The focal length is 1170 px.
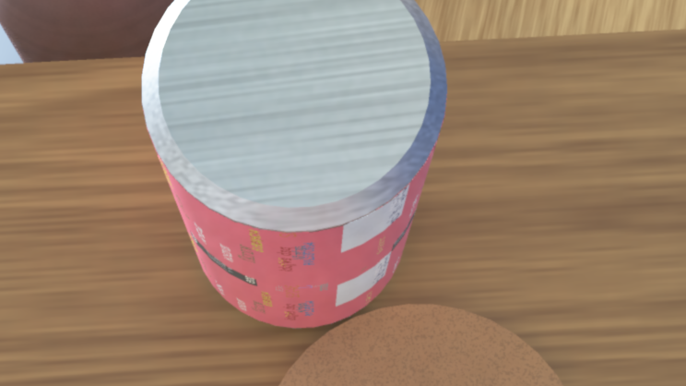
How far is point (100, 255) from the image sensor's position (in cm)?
36.1

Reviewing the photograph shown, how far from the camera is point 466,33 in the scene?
0.681 metres

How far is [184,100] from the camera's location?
24.7cm

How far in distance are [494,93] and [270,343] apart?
0.355 feet

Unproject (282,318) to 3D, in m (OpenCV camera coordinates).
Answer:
(-0.017, 0.036, 0.338)

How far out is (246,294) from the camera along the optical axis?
31.9 cm

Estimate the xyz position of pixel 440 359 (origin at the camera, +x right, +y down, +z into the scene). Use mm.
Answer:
(29, 50, 351)

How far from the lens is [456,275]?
363mm

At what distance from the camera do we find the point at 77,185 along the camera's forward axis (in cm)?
36.8

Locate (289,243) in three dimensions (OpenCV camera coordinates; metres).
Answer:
(-0.012, 0.011, 0.253)

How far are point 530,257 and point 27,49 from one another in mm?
205

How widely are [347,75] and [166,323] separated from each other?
5.36 inches

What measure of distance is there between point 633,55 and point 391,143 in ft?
0.549

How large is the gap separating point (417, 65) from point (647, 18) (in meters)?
0.471

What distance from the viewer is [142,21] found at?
418mm

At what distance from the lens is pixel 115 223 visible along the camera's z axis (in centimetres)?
36.4

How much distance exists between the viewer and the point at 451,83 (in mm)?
381
